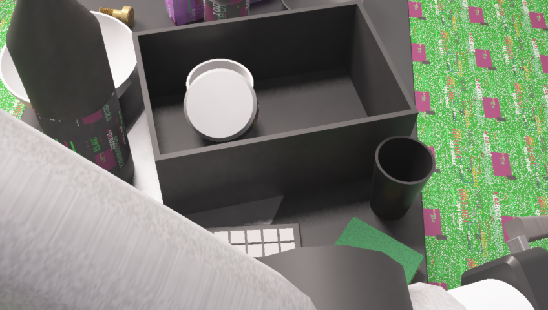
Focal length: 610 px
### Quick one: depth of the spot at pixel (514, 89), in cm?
172.7 cm.

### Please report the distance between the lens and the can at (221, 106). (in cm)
69.4 cm.

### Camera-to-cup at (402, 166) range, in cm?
73.5 cm.

